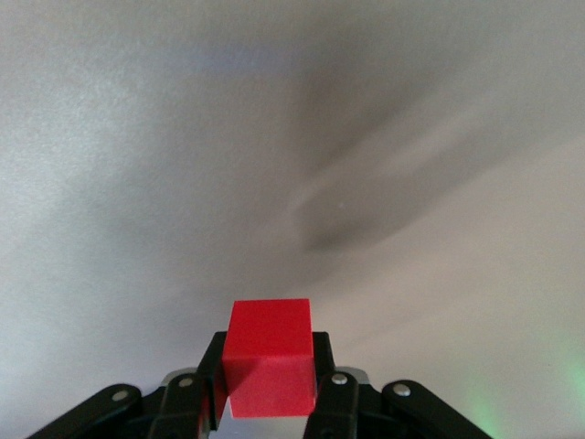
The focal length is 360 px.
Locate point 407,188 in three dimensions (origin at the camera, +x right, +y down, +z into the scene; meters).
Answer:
(0.055, -0.016, 0.174)

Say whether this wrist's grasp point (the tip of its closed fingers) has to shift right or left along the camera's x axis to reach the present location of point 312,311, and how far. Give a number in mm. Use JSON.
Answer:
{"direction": "right", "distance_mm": 23}

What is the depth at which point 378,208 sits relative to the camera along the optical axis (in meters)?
0.182

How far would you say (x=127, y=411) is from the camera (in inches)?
4.09

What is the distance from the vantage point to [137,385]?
311 millimetres

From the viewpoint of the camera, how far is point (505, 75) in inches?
5.45

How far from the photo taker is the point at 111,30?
0.419 ft

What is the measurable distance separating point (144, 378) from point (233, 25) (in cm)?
29.0

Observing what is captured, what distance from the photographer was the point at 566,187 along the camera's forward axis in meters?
0.174

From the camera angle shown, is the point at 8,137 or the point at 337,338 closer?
the point at 8,137

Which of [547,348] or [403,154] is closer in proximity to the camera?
[403,154]

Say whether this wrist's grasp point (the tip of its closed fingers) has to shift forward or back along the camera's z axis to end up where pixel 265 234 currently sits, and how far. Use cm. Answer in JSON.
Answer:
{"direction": "forward", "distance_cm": 3.0}

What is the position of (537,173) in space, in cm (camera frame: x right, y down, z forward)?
(11.7, -2.3, 16.8)

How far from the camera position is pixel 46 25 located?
0.127 m

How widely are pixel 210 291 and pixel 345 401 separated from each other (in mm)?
141

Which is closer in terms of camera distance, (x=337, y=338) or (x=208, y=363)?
(x=208, y=363)

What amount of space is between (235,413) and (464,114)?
155 mm

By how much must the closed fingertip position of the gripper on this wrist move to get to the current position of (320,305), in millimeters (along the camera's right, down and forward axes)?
(28, -3, 72)

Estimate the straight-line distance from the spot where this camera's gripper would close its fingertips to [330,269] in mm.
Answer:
66

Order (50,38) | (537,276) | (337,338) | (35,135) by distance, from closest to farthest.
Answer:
(50,38)
(35,135)
(537,276)
(337,338)

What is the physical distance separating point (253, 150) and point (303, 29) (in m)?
0.054

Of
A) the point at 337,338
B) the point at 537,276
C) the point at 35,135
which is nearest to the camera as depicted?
the point at 35,135

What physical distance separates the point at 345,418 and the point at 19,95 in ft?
0.556

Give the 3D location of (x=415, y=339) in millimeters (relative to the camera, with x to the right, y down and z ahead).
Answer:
(91, 89, 264)

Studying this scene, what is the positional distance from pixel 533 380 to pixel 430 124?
28.7 centimetres

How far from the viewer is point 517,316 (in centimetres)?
24.6

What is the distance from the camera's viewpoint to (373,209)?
7.20 inches
